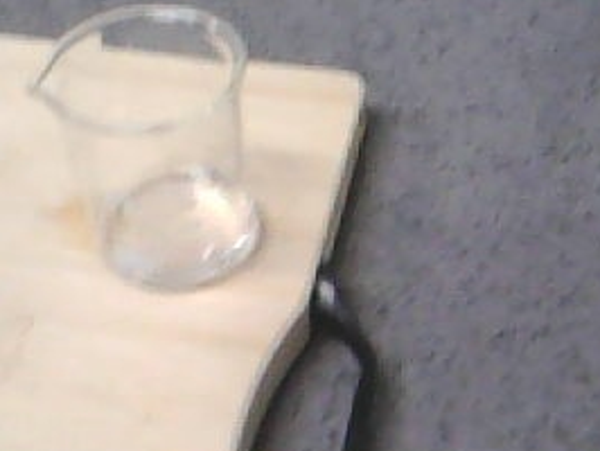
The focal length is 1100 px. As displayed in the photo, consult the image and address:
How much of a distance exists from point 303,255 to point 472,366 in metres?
0.052

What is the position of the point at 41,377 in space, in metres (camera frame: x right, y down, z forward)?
(-0.061, 0.036, 0.269)

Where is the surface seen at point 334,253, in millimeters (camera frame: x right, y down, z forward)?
(10, 8, 318)

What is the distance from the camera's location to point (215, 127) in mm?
257

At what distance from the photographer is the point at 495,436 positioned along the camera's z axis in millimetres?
273

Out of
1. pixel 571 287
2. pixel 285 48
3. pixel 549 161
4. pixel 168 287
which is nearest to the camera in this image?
pixel 168 287

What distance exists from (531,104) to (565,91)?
0.55 inches

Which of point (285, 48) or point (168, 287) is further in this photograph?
point (285, 48)

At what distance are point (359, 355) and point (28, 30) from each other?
195 millimetres

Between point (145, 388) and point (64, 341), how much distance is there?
1.02 inches

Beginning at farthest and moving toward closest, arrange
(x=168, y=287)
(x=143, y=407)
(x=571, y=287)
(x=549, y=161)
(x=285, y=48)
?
(x=285, y=48) → (x=549, y=161) → (x=571, y=287) → (x=168, y=287) → (x=143, y=407)

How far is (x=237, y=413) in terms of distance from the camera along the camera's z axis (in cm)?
25.9

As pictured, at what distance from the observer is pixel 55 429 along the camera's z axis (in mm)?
258

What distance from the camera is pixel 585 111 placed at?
1.178 feet

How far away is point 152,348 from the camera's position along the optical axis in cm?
27.4

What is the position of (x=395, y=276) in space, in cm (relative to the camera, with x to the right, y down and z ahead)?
(2.7, 1.4, 31.1)

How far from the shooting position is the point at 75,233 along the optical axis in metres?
0.303

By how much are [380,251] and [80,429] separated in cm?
10.2

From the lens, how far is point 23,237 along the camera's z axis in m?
0.302

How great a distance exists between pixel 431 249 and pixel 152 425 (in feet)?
0.331

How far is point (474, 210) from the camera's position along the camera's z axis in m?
0.328

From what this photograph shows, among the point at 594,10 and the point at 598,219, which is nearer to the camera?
the point at 598,219

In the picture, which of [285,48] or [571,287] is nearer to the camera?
[571,287]
